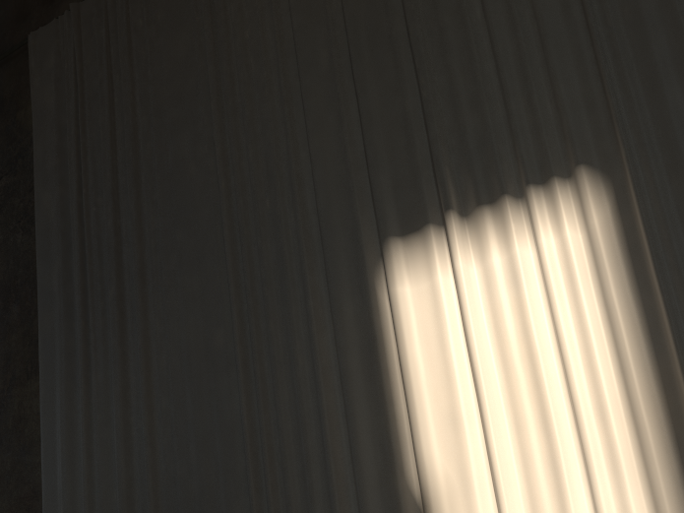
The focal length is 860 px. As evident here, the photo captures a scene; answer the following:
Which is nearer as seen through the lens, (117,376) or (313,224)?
(313,224)

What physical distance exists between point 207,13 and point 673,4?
4533mm

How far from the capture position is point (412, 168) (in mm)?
7249

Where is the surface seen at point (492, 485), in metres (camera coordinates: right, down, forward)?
(1.09, 1.65, 6.12)

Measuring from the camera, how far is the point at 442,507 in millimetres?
6199

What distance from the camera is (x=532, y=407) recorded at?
6.13 metres

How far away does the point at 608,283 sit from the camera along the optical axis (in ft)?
20.0

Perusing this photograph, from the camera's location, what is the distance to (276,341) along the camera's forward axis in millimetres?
7447

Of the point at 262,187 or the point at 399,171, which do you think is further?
the point at 262,187

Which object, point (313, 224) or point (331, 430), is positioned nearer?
point (331, 430)

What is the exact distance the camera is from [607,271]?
6124 mm

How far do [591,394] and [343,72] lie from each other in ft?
12.1

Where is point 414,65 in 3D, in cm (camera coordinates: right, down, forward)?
(61, -159, 764)

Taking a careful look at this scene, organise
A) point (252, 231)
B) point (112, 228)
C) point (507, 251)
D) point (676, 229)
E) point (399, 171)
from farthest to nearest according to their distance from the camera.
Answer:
point (112, 228) → point (252, 231) → point (399, 171) → point (507, 251) → point (676, 229)

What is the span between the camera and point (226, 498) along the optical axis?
721 cm

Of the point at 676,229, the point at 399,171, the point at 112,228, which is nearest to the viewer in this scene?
the point at 676,229

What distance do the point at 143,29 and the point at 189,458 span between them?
4708 millimetres

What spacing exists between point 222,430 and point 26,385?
117 inches

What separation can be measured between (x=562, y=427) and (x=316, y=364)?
2110 millimetres

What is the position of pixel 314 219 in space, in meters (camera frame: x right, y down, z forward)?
(-0.24, -0.32, 7.71)

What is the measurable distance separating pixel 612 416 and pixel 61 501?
5.32m

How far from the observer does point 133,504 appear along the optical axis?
778 cm

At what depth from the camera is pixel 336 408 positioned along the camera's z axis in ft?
22.9
